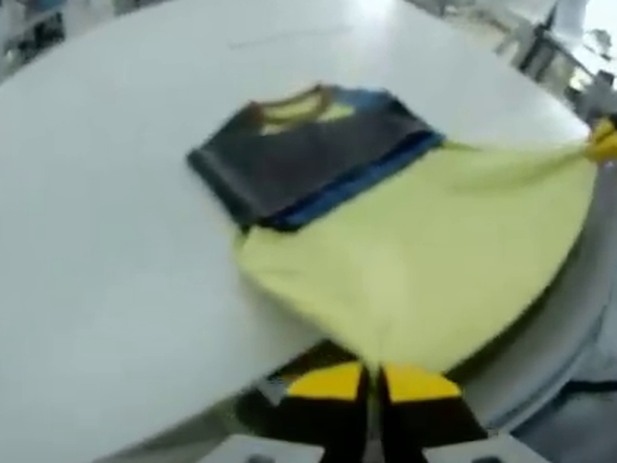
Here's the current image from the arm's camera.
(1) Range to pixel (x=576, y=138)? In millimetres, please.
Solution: Roughly 505 millimetres from the viewpoint.
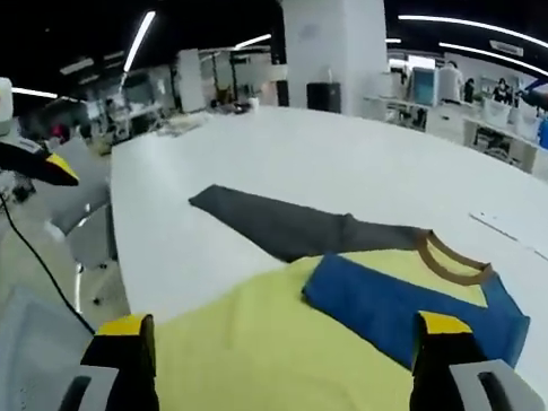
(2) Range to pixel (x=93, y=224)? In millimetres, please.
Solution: Roughly 1120 millimetres from the viewpoint.
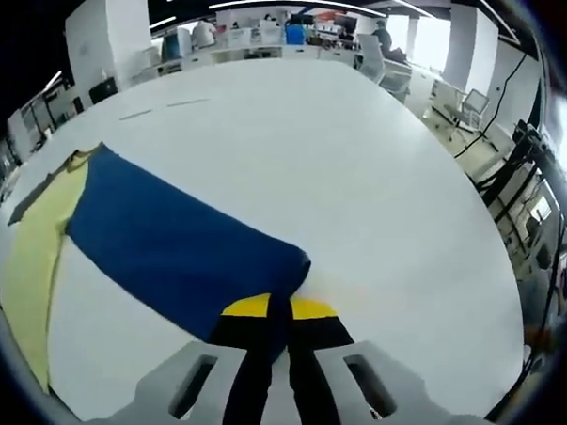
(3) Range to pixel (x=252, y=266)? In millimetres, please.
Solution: Roughly 132 millimetres from the viewpoint.
